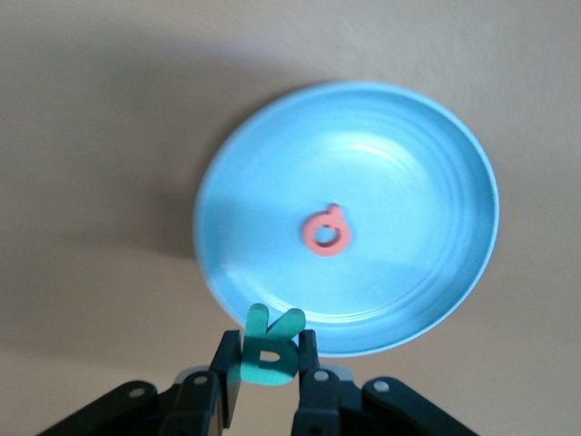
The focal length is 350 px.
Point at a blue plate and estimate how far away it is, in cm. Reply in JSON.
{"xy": [376, 150], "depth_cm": 22.6}
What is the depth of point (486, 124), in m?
0.228
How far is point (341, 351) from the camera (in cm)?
26.9
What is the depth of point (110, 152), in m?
0.227
